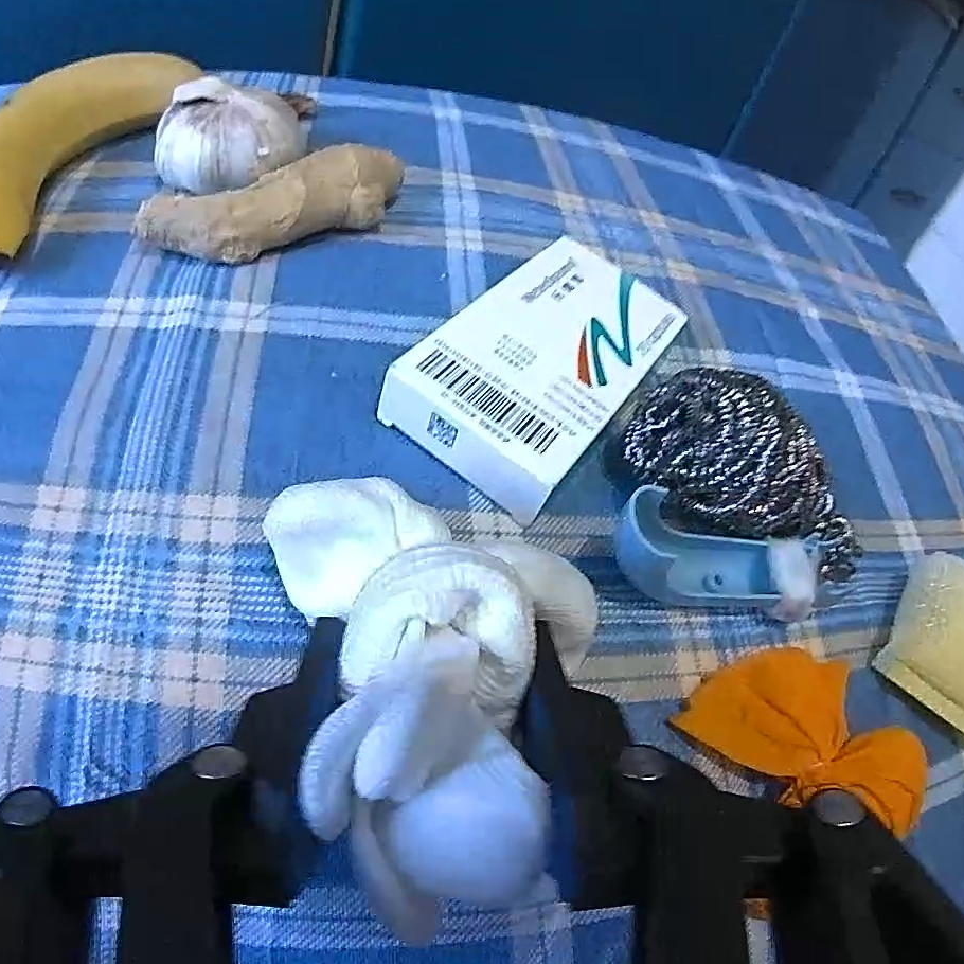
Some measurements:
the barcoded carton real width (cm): 5
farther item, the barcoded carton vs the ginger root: ginger root
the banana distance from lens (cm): 19
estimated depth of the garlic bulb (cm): 19
